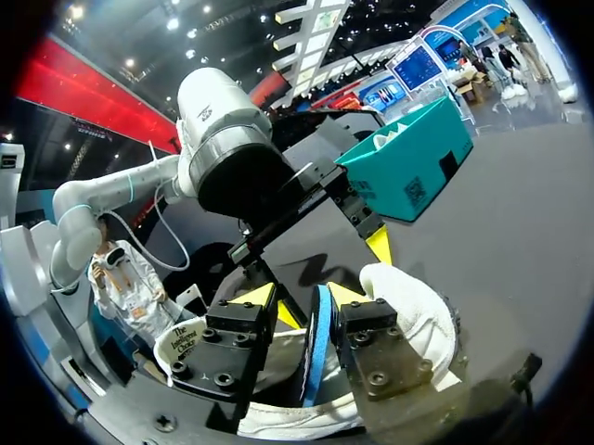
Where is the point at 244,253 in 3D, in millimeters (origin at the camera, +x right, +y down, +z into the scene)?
(-54, 38, 179)

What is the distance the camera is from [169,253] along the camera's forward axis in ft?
7.640

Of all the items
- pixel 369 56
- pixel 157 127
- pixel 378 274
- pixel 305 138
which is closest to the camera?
pixel 378 274

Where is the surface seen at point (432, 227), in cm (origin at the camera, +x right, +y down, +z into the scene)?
(20.4, 2.2, 25.9)

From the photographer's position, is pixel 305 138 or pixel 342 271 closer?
pixel 342 271

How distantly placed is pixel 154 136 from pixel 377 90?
7.539 m

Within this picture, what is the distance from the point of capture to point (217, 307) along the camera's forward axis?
79 mm

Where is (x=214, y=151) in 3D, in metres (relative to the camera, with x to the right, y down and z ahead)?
(-0.055, -0.040, 0.114)

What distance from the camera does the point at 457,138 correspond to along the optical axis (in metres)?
0.313

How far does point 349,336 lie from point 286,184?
131mm

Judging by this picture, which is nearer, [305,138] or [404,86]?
[305,138]

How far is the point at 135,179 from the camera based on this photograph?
0.422m

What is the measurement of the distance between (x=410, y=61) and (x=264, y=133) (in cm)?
691.7

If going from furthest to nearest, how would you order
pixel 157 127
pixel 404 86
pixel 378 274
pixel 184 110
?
pixel 404 86, pixel 157 127, pixel 184 110, pixel 378 274

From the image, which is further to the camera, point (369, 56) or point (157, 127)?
point (369, 56)

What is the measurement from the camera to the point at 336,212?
0.662 meters

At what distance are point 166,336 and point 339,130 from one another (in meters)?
0.790

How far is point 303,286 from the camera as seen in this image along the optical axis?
38.1cm

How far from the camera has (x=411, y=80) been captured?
460.4 cm

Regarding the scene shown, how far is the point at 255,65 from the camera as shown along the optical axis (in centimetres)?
467.2

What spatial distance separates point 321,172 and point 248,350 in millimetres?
136

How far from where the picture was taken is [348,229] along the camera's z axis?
478 millimetres

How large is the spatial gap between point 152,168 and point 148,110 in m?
5.510
